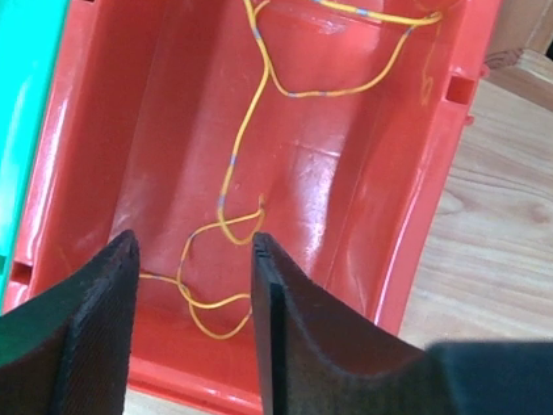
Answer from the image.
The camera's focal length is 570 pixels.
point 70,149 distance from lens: 6.5 in
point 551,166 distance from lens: 9.6 in
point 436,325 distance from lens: 10.1 in
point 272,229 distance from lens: 9.7 in
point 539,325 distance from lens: 10.1 in
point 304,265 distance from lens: 9.8 in
